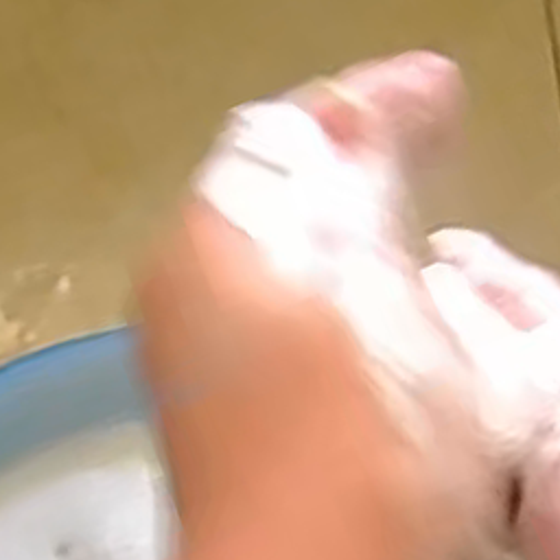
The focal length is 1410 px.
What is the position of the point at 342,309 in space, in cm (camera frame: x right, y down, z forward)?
(1.0, 0.5, 23.4)

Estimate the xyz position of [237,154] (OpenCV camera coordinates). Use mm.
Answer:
(-8, -24, 265)

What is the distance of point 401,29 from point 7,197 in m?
0.300

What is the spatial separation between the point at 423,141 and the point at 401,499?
0.314 ft

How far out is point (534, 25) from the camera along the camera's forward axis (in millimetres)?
975

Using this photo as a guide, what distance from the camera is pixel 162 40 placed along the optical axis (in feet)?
3.078

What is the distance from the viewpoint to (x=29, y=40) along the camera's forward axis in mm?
918

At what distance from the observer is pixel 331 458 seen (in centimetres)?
22.3

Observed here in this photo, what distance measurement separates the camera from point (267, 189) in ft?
0.852

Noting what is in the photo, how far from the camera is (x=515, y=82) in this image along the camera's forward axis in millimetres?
953

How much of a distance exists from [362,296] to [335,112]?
4.8 centimetres

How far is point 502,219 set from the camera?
0.896 metres

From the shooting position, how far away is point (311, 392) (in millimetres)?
227

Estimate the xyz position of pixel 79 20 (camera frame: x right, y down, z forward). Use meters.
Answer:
(-0.136, -0.177, 0.944)

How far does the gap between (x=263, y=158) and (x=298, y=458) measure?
65mm

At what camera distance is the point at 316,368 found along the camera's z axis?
9.00 inches
